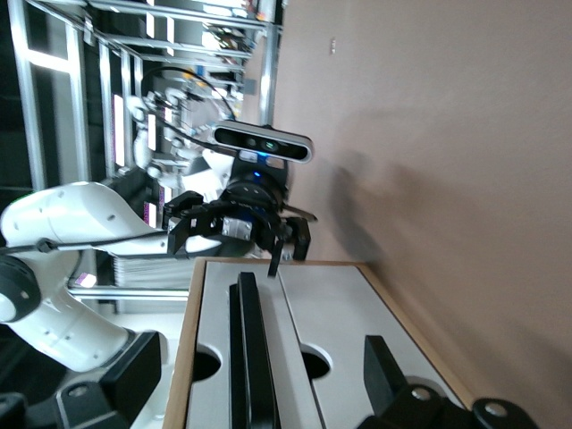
Please tell me the depth of point [320, 375] as seen from the camera. [cm] Roughly is fine.

Point [320, 375] has a depth from the camera of 24 cm.

How far is the handle at [255, 357] from where the picture was taken, in cm? Roughly is fine.

Along the camera's viewing axis, the handle at [255, 357] is 21 cm out.

Is point [376, 337] less than 24 cm from the camera? Write 1 for yes and 0 for no.

1

Report the depth value at point [319, 166]. [cm] Roughly is fine.

The z-distance from the camera to point [319, 166] is 66 cm.

Assess if point [458, 256] is at a larger distance from the camera than point [234, 143]. Write 1 for yes and 0 for no.

0

Depth of point [260, 315] from the viewer, in cm? Roughly is fine.

The estimated depth of point [260, 315] from the camera is 26 cm.

